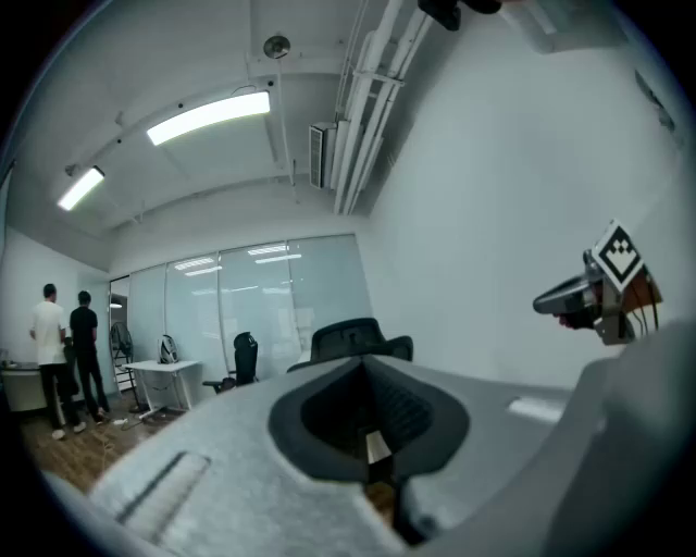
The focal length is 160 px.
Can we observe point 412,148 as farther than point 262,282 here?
No

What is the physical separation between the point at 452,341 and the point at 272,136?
300.0 cm

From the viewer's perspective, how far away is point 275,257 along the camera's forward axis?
86.02 inches

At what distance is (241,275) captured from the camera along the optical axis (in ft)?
6.638

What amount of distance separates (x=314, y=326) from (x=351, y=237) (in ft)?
4.669

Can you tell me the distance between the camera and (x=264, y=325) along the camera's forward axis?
1.957 meters

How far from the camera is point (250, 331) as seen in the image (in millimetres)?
1900

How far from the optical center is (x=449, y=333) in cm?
125.1

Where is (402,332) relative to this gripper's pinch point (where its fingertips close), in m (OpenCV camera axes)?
(0.634, 0.664, 1.929)

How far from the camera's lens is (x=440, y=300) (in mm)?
1328

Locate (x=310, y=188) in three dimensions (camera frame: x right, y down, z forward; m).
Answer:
(-0.731, -1.504, 2.528)

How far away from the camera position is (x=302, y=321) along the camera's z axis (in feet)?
6.818

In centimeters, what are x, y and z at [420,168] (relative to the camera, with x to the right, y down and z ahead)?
(59.6, -98.4, 125.5)

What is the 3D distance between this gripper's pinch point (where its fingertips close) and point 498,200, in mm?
1123

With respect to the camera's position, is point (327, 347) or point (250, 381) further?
point (250, 381)

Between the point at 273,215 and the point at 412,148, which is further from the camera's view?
the point at 273,215

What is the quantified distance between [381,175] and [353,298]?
1.716 m

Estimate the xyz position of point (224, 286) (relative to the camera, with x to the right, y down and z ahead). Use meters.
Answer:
(-1.794, 0.126, 1.936)

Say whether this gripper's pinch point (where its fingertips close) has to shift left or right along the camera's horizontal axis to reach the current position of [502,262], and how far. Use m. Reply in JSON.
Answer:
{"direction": "right", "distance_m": 0.859}

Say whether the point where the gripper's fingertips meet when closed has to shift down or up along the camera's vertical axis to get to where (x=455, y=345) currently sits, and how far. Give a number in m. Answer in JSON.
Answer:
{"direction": "down", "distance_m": 0.517}

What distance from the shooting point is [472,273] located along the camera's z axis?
3.238ft

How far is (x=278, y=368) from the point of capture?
6.147ft

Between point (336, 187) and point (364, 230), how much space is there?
0.797 meters

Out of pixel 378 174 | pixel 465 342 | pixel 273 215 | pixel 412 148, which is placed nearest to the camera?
pixel 465 342

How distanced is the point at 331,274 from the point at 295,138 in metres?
1.931

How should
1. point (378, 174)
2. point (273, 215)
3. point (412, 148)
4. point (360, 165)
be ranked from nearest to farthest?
point (412, 148)
point (360, 165)
point (378, 174)
point (273, 215)

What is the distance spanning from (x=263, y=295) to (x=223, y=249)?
0.952m
